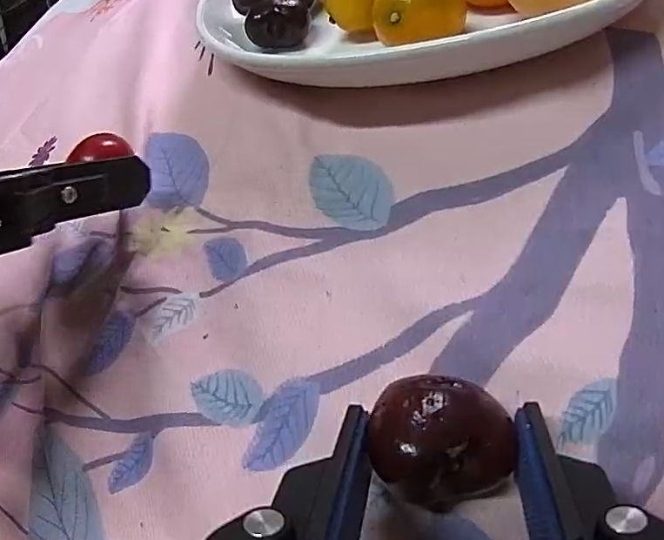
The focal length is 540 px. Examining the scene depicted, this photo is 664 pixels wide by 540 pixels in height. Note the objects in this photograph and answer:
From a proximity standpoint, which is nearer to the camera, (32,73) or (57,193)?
(57,193)

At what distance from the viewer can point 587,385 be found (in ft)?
0.388

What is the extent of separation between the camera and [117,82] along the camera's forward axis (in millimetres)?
327

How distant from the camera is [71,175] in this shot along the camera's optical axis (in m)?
0.164

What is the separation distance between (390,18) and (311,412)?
0.470ft

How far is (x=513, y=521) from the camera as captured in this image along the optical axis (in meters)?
0.108

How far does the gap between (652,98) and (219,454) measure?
190mm

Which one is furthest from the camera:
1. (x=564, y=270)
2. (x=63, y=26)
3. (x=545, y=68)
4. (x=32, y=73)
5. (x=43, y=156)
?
(x=63, y=26)

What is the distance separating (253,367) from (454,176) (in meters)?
0.090

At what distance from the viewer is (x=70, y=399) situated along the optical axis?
6.92 inches

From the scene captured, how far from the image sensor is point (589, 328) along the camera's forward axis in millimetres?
127

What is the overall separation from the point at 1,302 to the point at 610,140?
0.913ft

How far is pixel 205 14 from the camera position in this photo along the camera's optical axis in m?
0.258

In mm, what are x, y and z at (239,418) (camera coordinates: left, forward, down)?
(28, 149, 42)

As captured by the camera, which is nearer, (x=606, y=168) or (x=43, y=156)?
(x=606, y=168)

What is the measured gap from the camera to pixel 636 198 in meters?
0.144

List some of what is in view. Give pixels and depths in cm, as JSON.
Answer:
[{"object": "dark maroon fruit", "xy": [441, 442], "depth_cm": 10.3}]

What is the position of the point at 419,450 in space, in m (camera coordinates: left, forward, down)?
(-0.017, 0.104, 0.037)
